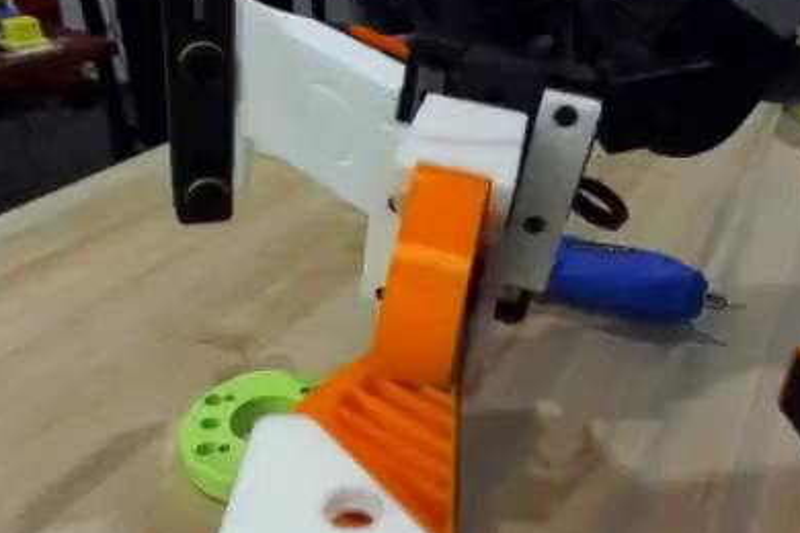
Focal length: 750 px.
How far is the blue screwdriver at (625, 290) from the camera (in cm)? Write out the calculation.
Physical size ≈ 4.6 cm
Opposite edges: (621, 317), (633, 249)
Apparent size = √((633 - 621)² + (317 - 249)²) = 69 px
Distance from the camera = focal length · physical size / apparent size = 750 · 4.6 / 69 = 50.0 cm
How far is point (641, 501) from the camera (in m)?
0.375
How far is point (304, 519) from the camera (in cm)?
14.9
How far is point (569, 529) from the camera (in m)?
0.359
